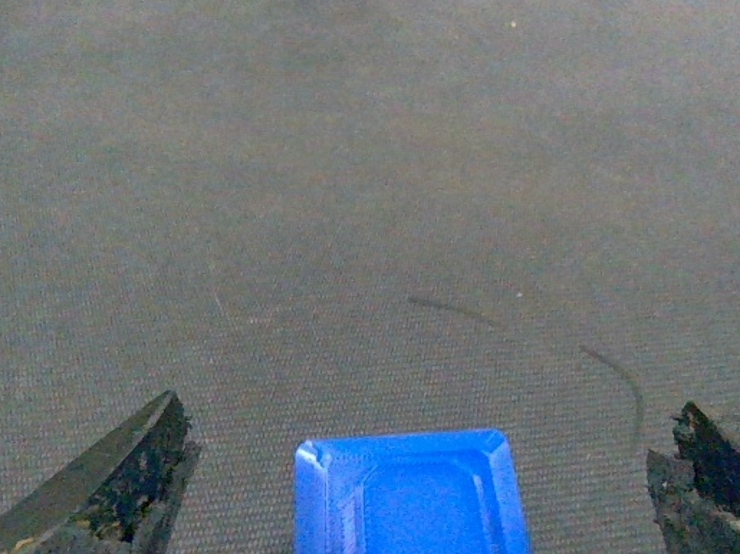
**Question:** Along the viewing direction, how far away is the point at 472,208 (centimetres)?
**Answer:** The point at 472,208 sits about 27 centimetres away.

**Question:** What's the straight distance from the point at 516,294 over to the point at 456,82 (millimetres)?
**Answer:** It comes to 169 millimetres.

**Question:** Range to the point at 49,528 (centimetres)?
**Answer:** The camera is 7 centimetres from the point at 49,528.

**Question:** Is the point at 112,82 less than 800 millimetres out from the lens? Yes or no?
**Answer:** Yes.

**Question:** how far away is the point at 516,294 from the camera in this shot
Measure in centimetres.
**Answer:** Maybe 24 centimetres.

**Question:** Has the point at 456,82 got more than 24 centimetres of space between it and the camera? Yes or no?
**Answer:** Yes.

